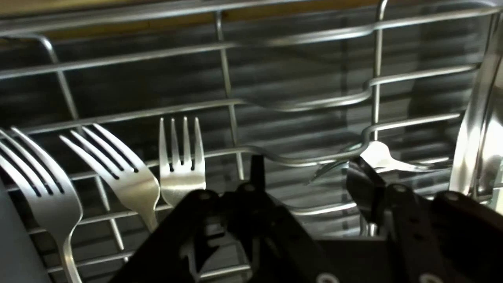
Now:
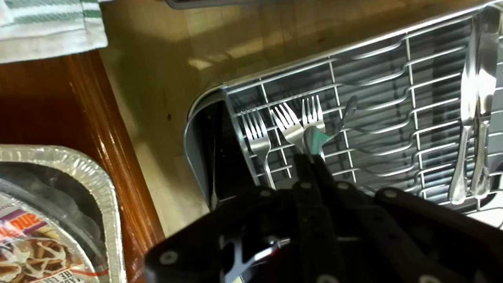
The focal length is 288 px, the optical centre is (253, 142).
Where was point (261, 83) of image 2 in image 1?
[60, 70]
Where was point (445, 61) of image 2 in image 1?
[433, 91]
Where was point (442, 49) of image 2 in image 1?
[432, 66]
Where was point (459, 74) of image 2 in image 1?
[454, 118]
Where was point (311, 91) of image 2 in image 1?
[184, 107]
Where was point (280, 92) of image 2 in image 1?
[114, 100]
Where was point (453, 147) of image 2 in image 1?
hidden
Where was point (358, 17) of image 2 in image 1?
out of view
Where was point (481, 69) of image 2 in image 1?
[491, 113]
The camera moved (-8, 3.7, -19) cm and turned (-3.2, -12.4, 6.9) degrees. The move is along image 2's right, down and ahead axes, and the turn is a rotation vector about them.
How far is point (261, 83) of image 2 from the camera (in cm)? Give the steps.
In image 1: (60, 70)
Lens distortion: small
Without the rotation = (60, 70) rotated by (3.2, 12.4, -6.9) degrees = (131, 80)
Shift in x = 131 − 261 = -130 px
Pixels from centre = 131 − 253 = -122 px
Depth = (focal length × move right − pixels from centre × move ahead) / shift = (288 × (-8) − (-122) × (-19)) / (-130) = (-2304 − 2318) / (-130) = -4622 / (-130) = 35.6 cm
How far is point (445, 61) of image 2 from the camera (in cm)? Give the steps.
In image 1: (433, 91)
Lens distortion: small
Without the rotation = (433, 91) rotated by (3.2, 12.4, -6.9) degrees = (528, 33)
Shift in x = 528 − 445 = 83 px
Pixels from centre = 528 − 253 = 275 px
Depth = (focal length × move right − pixels from centre × move ahead) / shift = (288 × (-8) − 275 × (-19)) / 83 = (-2304 − (-5225)) / 83 = 2921 / 83 = 35.2 cm
